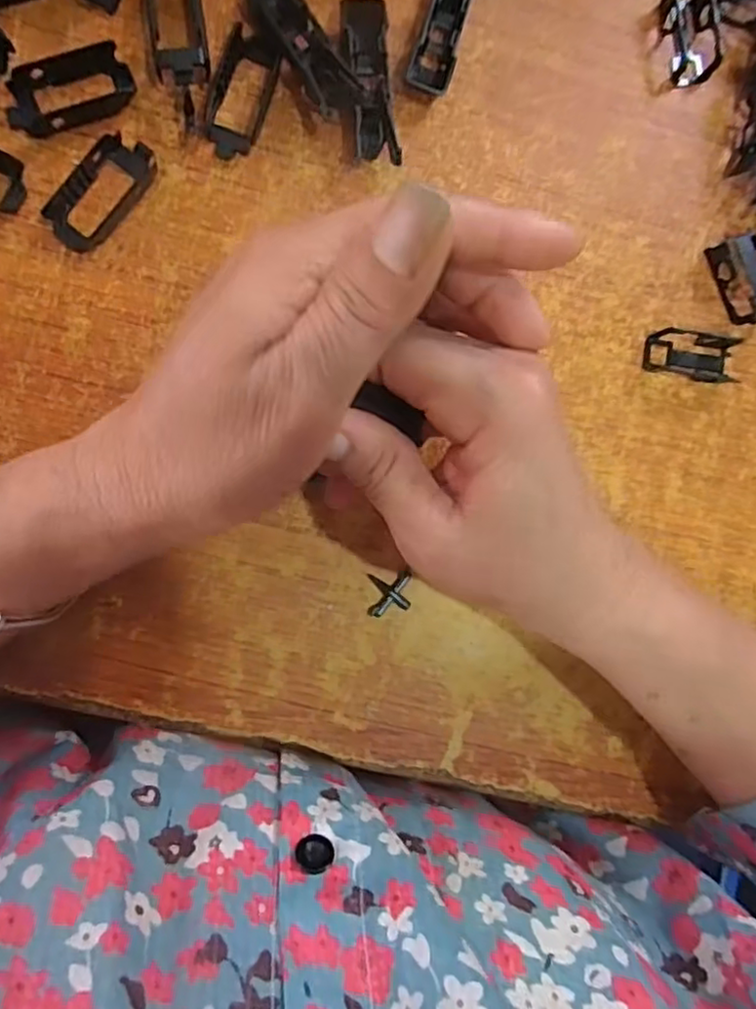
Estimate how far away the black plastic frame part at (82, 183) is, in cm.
26.0
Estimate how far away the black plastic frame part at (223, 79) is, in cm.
26.7
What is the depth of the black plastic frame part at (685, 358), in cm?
28.8
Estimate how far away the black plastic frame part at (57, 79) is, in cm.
25.8
